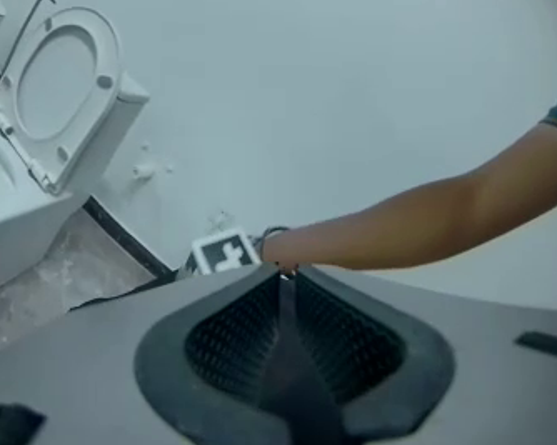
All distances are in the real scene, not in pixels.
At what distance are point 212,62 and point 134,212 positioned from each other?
66.1 cm

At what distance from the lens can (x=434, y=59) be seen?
27.71 inches

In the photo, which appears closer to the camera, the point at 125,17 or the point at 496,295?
the point at 125,17

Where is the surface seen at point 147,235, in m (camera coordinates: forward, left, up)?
(0.981, 0.523, -0.074)

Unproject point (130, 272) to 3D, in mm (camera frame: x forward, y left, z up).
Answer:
(977, 589, -228)

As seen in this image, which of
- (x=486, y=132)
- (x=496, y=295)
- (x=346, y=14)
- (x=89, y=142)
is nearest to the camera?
(x=89, y=142)

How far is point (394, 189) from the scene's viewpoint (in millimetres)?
890

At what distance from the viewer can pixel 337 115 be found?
2.629 feet

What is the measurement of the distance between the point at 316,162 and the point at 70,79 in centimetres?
76.3

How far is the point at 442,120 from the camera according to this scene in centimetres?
78.9

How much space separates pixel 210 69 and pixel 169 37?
0.212 meters

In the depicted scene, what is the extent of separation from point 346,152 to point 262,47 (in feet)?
1.580

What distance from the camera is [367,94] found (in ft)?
2.520

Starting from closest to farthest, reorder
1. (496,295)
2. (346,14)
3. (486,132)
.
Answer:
(346,14) < (486,132) < (496,295)

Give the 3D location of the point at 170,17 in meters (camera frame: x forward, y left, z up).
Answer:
(0.671, 0.414, 0.719)

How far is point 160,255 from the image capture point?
39.64 inches

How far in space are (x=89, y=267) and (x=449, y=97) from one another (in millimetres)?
1523

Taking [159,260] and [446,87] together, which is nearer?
[446,87]

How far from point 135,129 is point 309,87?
67.2 centimetres

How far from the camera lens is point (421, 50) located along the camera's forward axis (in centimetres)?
69.5

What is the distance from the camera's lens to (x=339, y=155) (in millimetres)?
853

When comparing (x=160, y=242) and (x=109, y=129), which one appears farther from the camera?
(x=160, y=242)

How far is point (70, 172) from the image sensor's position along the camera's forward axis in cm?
48.8
